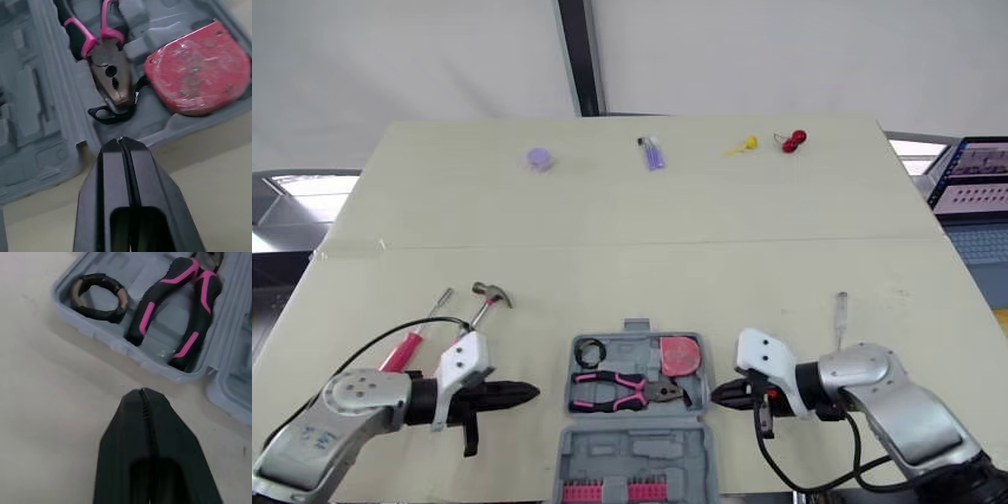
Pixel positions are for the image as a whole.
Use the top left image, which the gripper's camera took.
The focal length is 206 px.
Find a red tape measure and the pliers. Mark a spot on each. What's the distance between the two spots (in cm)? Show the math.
Red tape measure: at (199, 65), depth ≈ 12.3 cm
Pliers: at (112, 78), depth ≈ 14.9 cm
Offset across the image ≈ 5.1 cm
Depth offset = 14.9 - 12.3 = 2.6 cm
Distance = sqrt(offset across the image^2 + depth offset^2) = sqrt(5.1^2 + 2.6^2) = 5.7 cm
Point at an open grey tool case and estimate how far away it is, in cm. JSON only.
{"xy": [31, 110], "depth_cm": 16.3}
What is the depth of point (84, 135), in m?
0.14
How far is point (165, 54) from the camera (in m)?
0.13
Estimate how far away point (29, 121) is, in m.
0.16
